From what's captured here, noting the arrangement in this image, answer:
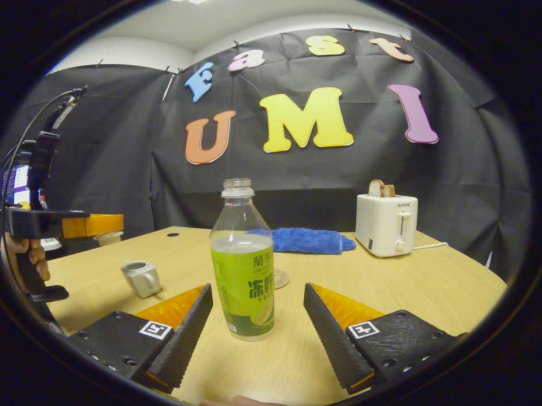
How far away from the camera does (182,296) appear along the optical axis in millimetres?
106

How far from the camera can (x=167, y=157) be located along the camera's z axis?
889mm

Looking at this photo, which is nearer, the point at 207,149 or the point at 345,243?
the point at 345,243

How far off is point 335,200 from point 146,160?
3.539ft

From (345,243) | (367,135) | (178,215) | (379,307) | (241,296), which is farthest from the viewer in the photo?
(178,215)

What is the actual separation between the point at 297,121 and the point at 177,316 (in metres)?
0.736

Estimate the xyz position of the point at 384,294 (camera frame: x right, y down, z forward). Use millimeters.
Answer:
(199, 175, 228)

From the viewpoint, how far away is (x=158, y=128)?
959 millimetres

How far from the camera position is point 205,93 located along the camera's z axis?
33.35 inches

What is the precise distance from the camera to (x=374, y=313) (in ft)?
0.258

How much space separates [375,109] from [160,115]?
128.3 cm

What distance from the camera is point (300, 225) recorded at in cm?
67.4

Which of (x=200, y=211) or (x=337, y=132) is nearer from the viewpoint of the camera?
(x=337, y=132)

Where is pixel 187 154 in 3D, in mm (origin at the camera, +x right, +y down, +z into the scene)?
(-439, -296, 858)

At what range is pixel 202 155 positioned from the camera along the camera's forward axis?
0.820 meters

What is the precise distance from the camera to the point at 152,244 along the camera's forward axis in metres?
0.544

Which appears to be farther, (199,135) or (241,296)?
(199,135)

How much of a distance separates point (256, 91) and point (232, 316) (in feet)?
3.090

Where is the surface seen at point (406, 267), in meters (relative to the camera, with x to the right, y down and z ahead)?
(0.308, 0.159, 0.294)

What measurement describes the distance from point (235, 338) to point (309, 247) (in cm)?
33.9

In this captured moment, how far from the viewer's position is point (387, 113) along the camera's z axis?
1.612 ft

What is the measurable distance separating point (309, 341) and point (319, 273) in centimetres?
19.8

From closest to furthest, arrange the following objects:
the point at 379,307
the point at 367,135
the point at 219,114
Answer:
the point at 379,307
the point at 367,135
the point at 219,114
